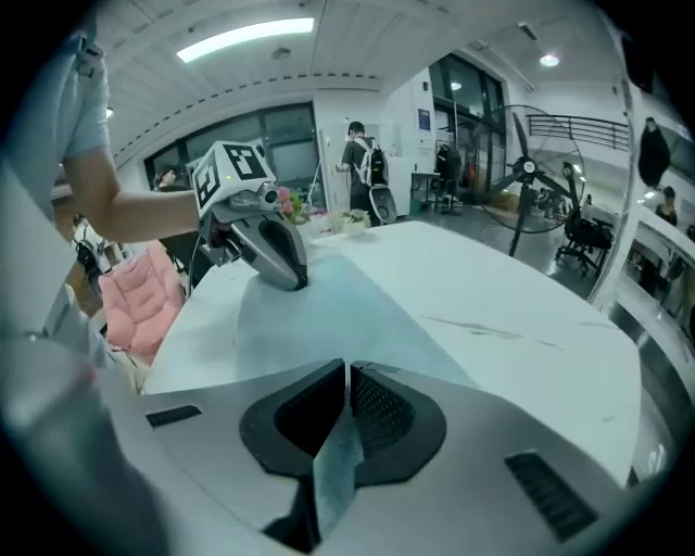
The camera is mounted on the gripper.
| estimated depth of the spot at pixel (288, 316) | 207 millimeters |
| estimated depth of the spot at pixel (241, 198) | 161 millimeters |
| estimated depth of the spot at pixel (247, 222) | 168 millimeters |
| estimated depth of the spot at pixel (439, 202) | 3148 millimeters |
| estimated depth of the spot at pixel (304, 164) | 2580 millimeters |
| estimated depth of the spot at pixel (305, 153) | 2495 millimeters |
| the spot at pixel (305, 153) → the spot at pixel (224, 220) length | 3329 millimeters |
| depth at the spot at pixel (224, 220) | 144 millimeters |
